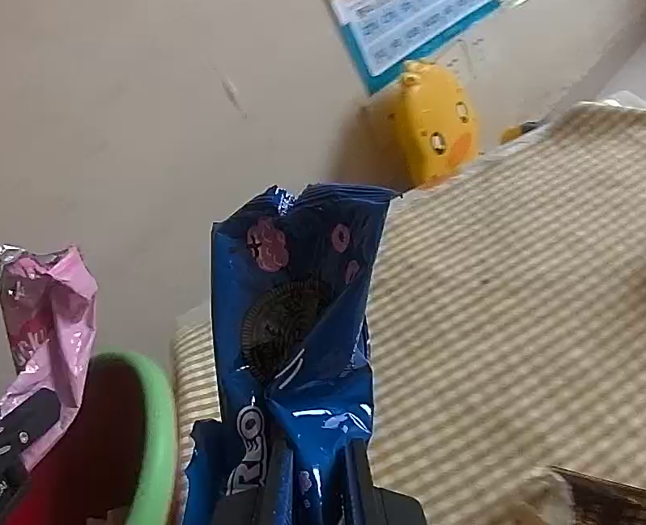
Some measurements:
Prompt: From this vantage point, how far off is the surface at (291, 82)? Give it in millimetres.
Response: 646 millimetres

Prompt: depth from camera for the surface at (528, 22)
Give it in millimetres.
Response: 918 millimetres

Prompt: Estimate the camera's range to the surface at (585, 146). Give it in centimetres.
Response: 40.7 centimetres

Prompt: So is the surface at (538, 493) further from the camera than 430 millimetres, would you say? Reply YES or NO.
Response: NO

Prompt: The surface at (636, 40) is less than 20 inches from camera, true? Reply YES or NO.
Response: NO

